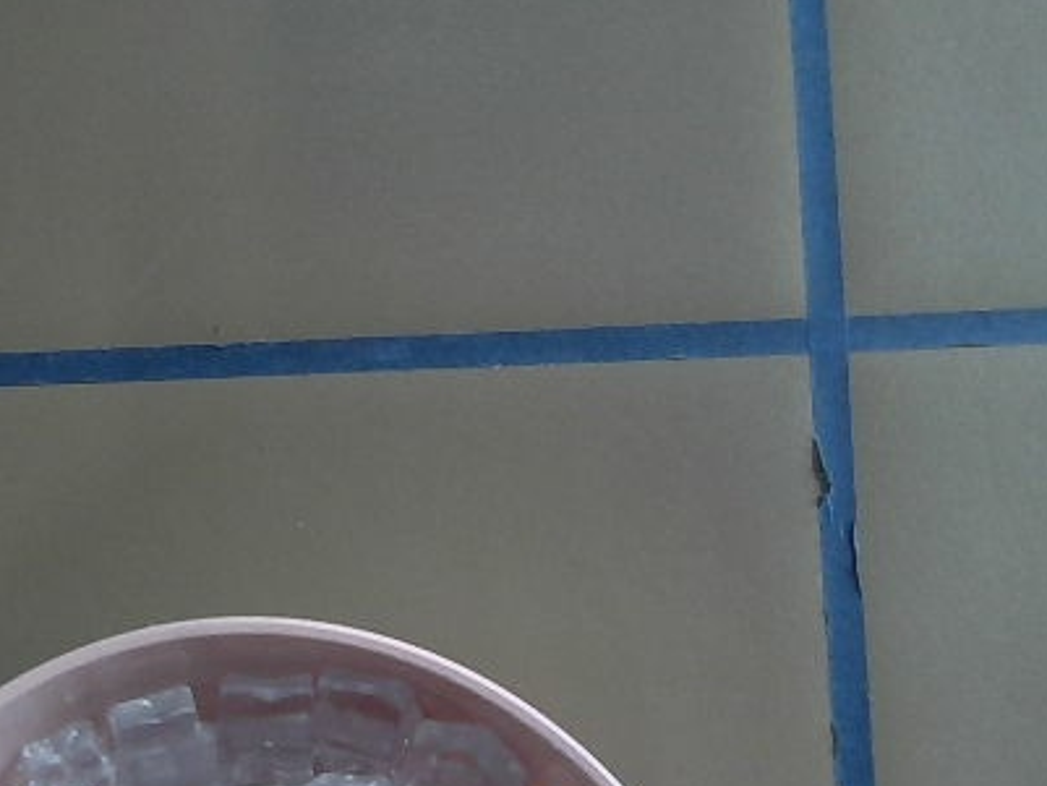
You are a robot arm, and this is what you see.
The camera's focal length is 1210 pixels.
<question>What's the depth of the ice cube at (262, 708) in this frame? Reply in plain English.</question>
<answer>The ice cube at (262, 708) lies at roughly 29 centimeters from the camera.</answer>
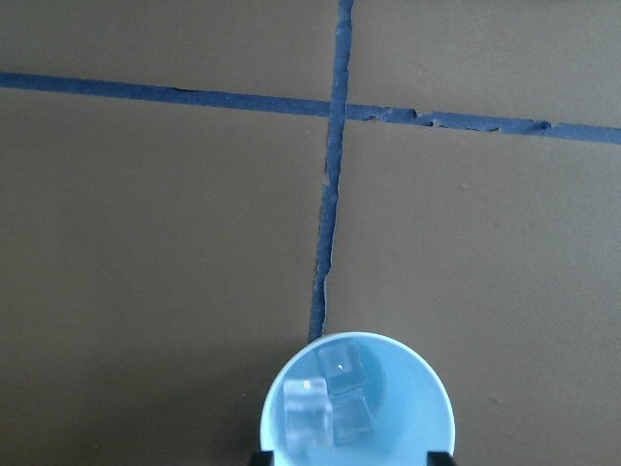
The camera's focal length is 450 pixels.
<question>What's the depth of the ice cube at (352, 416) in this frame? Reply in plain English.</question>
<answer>The ice cube at (352, 416) lies at roughly 25 centimeters from the camera.</answer>
